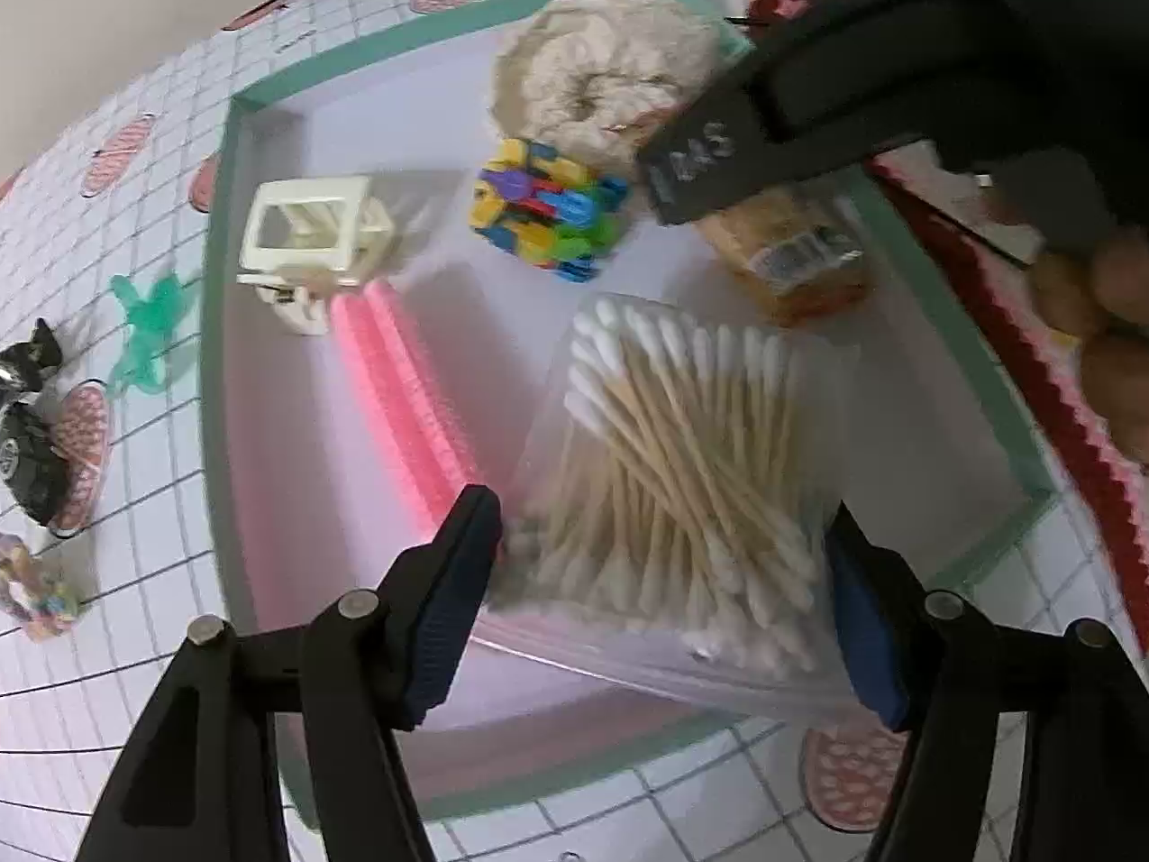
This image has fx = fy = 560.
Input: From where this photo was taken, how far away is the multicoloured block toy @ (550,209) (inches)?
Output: Close to 6.2in.
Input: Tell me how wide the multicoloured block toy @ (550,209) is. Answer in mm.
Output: Roughly 34mm.
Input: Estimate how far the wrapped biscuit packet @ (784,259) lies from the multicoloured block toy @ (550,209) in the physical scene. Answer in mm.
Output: I'd say 71mm.
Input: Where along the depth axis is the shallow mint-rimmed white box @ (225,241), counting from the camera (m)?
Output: 0.164m.
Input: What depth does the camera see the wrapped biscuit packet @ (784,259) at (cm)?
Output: I'd say 16.1cm.
